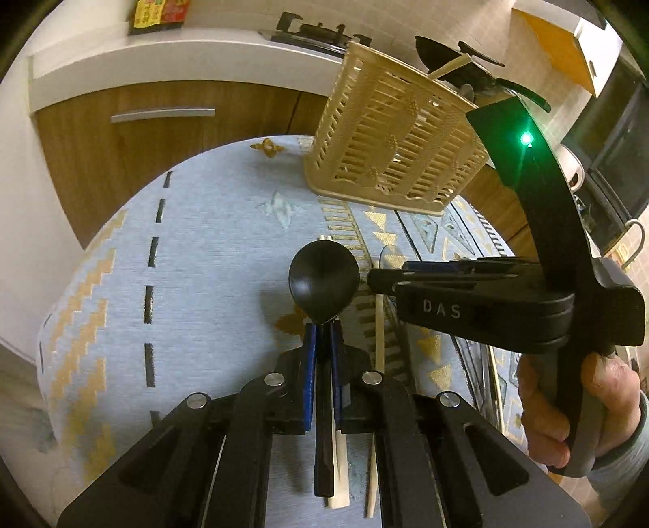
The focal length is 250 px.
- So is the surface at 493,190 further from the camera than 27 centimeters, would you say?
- Yes.
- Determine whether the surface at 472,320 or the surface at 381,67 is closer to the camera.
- The surface at 472,320.
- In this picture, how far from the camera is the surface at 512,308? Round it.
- Approx. 7 centimeters.
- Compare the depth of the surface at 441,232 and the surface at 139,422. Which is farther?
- The surface at 441,232.
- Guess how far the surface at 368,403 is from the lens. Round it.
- Approx. 7 centimeters.
